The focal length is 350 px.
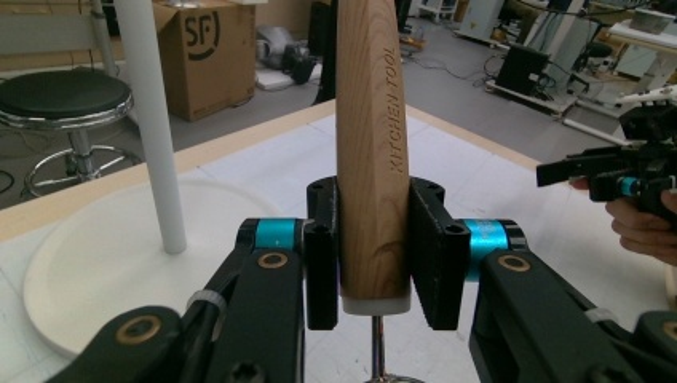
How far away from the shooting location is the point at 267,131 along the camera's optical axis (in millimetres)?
555

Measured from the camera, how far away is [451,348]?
284 mm

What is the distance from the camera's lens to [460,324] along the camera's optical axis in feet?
0.99

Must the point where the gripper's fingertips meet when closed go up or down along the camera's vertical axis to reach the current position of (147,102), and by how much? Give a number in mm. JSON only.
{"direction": "up", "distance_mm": 63}

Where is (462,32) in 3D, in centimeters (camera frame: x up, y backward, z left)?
(218.7, -474.6, -169.9)

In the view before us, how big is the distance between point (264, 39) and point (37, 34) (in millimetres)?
1200

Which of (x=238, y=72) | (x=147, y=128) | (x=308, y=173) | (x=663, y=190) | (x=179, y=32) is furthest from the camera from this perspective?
(x=238, y=72)

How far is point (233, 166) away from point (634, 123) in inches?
17.26

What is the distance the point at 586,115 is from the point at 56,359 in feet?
11.71

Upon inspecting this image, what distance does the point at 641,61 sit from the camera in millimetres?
3916

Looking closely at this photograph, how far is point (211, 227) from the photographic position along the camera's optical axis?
33.3 cm

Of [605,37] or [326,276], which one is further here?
[605,37]

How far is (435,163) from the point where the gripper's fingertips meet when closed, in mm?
440

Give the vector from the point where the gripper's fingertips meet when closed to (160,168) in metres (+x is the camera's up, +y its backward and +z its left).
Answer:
(0.024, -0.137, 0.139)

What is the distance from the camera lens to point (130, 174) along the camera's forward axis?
411 millimetres

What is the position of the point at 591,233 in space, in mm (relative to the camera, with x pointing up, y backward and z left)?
(-56, -452, -332)

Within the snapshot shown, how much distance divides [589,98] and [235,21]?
3316 millimetres

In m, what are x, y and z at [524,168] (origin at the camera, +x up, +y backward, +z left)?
(0.039, -0.576, -0.310)

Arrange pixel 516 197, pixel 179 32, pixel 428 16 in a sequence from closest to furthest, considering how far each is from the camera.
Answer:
pixel 516 197 < pixel 179 32 < pixel 428 16

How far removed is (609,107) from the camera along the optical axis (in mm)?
3150

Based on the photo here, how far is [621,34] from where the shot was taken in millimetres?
2394

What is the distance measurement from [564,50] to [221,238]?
11.013 ft

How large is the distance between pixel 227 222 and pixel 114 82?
960 mm

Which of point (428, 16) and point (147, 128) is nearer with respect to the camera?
point (147, 128)

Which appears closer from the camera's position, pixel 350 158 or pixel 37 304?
pixel 350 158

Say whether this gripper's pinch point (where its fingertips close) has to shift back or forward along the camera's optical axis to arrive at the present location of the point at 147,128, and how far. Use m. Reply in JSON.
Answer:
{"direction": "forward", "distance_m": 0.115}

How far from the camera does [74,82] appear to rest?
0.98m
